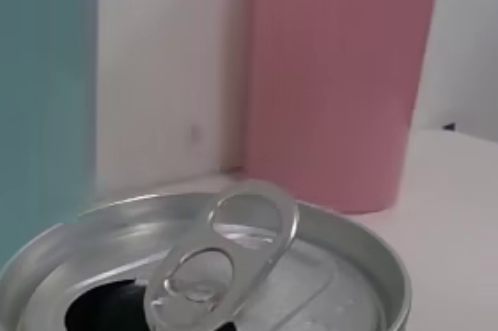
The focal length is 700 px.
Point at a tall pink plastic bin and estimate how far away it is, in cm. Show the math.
Location: (335, 59)
Opposite edges: (251, 70), (417, 84)
Apparent span = sqrt((417 - 251)**2 + (84 - 70)**2) = 167 px
Physical span ~ 14.4 cm
Distance = focal length * physical span / apparent span = 700 * 14.4 / 167 = 60.4 cm
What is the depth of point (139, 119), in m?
0.612
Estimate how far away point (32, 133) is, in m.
0.298
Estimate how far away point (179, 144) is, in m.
0.651
